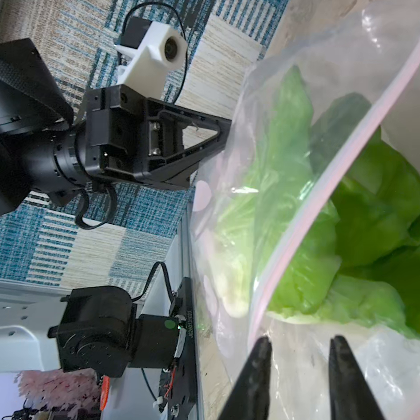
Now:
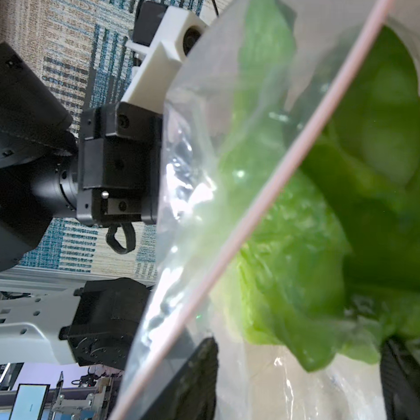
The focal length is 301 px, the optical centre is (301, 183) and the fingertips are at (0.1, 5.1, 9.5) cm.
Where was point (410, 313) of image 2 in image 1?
[370, 292]
